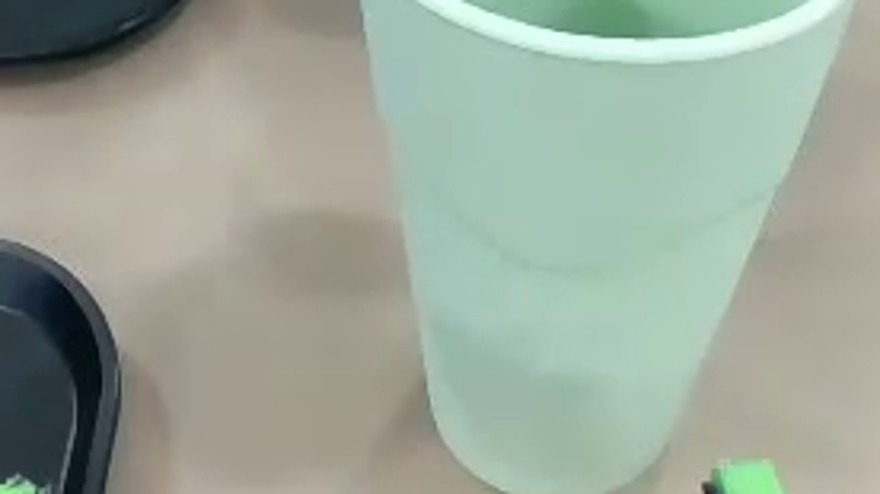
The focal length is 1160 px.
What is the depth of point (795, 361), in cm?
30.3
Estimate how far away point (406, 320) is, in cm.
31.9
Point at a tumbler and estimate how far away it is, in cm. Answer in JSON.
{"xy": [604, 119], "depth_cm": 16.1}
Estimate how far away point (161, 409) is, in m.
0.304
